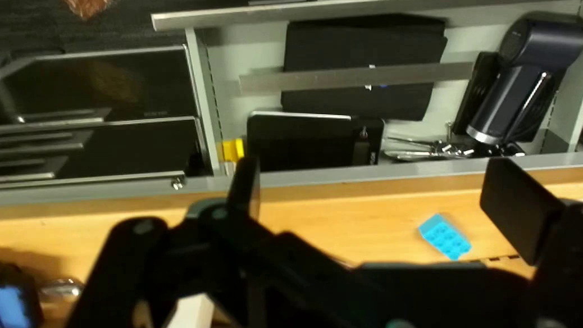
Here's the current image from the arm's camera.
Estimate the camera's range to the spot at (x=404, y=194). About 545 millimetres
Estimate how far from the lens the spot at (x=461, y=121) is. About 637 millimetres
Quick one: the spot at (x=133, y=171) nearer the lens than the spot at (x=309, y=288)? Yes or no? No
How far away does the spot at (x=385, y=248) sit from the point where this was shot? About 578 millimetres
is the spot at (x=221, y=60) nearer to camera compared to the spot at (x=457, y=137)
Yes or no? Yes
Measure how far the spot at (x=461, y=121) and the spot at (x=133, y=171) are from each other. About 509 millimetres
